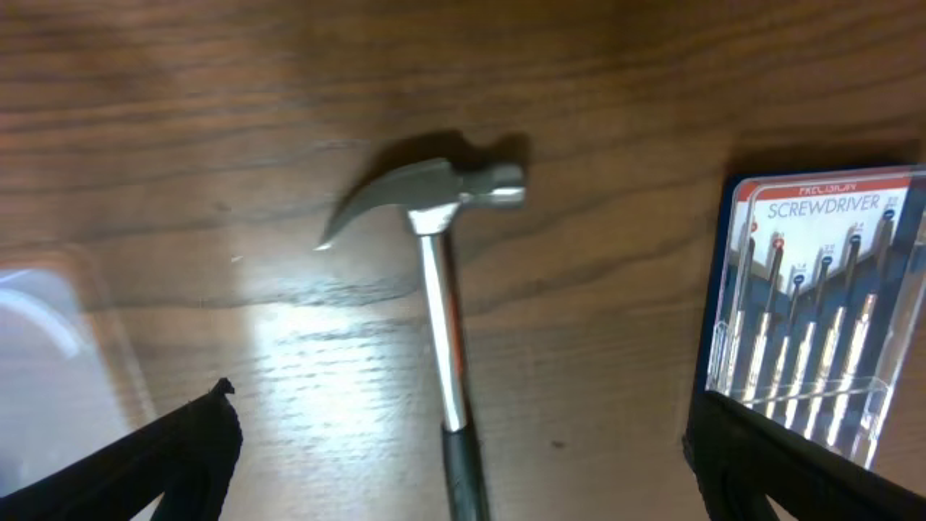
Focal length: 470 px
Input: Which way, left or right, should you tell someone standing behind the camera and facing the same way to turn so the screwdriver near x=834, y=330 is straight ahead?
Output: right
Input: A graduated filter darkens the photo progressively toward its top edge. Which of the hammer near x=428, y=188 or the screwdriver near x=834, y=330 gets darkened more?
Output: the hammer
Input: To decrease the gap between the hammer near x=428, y=188 and the screwdriver near x=834, y=330 by moving only the hammer near x=428, y=188, do I sweep it left or right in the image?
Output: right
